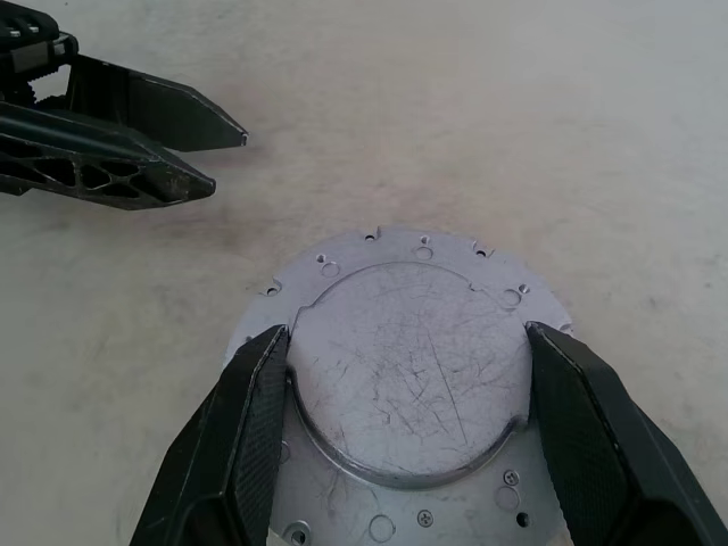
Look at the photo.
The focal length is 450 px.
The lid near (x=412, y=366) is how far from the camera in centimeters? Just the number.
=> 9.7
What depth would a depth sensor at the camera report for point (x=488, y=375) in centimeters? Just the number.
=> 9.6
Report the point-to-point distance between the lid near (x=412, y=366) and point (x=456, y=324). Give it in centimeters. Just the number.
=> 1.5
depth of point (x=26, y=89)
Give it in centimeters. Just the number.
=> 15.2
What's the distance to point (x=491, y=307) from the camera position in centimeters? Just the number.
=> 10.6
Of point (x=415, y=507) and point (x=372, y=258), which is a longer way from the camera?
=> point (x=372, y=258)
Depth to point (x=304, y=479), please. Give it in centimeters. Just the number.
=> 8.9
